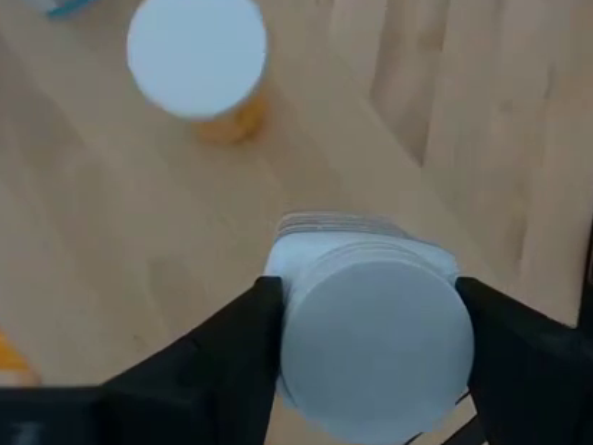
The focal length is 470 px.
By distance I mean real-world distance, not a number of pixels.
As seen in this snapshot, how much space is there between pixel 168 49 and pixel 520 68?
0.32 metres

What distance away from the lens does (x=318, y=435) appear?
21.7 centimetres

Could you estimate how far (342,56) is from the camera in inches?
14.45

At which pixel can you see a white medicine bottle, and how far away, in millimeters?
(371,348), 89 millimeters

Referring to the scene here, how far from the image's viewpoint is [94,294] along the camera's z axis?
218 millimetres

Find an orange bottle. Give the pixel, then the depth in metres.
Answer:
(200, 59), 0.151 metres

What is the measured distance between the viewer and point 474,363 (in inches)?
3.58

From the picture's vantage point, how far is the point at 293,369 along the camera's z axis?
89 millimetres

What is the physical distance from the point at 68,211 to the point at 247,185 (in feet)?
0.27

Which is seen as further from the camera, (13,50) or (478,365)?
(13,50)

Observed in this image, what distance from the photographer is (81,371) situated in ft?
0.71

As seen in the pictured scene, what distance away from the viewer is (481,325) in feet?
0.29

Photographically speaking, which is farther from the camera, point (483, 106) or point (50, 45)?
point (483, 106)

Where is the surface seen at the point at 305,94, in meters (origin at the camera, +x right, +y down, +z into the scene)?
(0.004, -0.061, 0.220)

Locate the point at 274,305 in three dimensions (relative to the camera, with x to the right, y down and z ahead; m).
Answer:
(-0.004, 0.016, 0.092)

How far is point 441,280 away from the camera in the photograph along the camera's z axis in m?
0.09

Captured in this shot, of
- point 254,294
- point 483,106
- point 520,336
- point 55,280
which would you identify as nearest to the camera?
point 520,336

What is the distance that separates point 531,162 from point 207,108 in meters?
0.31

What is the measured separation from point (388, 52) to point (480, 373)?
12.87 inches
